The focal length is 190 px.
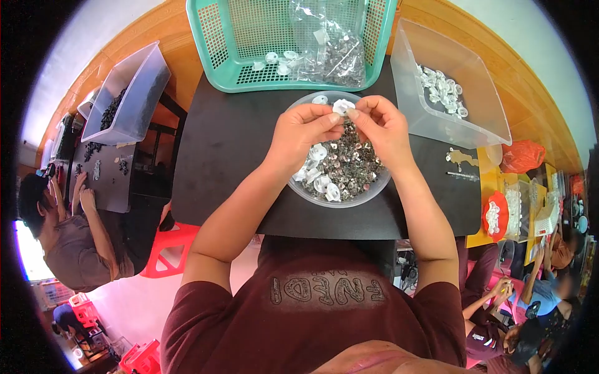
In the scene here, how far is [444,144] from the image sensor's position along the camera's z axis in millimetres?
383

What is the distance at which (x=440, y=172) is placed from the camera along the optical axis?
38.1 cm

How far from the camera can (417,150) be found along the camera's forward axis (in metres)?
0.381

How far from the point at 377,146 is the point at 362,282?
0.693ft

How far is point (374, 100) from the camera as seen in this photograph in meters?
0.241

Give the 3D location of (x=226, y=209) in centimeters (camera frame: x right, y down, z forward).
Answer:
(-13.6, 2.6, 29.0)

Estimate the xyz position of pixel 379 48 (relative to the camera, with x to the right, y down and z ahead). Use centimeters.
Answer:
(13.9, -28.9, 28.2)

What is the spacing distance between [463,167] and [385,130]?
12.82 inches

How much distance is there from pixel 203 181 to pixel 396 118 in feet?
1.292

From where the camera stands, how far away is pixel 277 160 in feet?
0.866

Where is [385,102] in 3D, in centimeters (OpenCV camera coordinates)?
(10.7, -12.9, 23.6)

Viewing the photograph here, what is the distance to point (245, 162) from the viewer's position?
37.8cm

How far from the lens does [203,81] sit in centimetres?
39.6

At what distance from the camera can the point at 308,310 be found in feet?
0.726

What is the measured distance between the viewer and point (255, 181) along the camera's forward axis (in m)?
0.273

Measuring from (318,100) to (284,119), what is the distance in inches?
5.19
